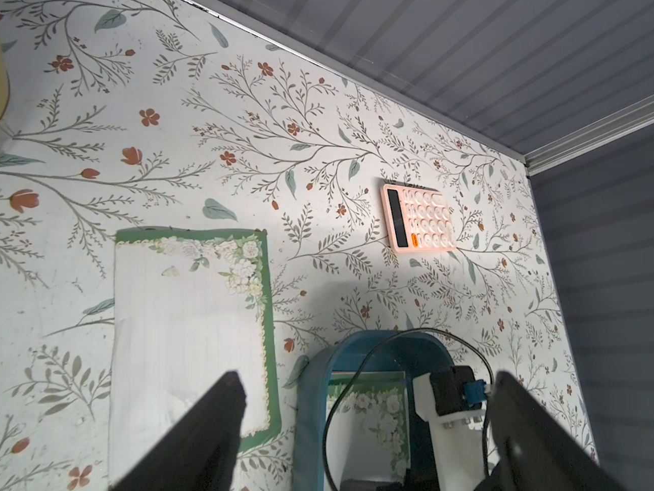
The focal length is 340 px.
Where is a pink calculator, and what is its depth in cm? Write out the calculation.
Location: (418, 213)
Endpoints: (413, 188), (423, 251)
Span in pixels = sqrt((423 - 413)^2 + (251 - 188)^2) = 64 px
Physical span: about 8.3 cm
Distance from the camera = focal length * physical span / span in pixels = 340 * 8.3 / 64 = 44.1 cm
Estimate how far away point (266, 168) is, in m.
0.36
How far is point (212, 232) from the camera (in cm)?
30.9
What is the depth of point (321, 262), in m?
0.37
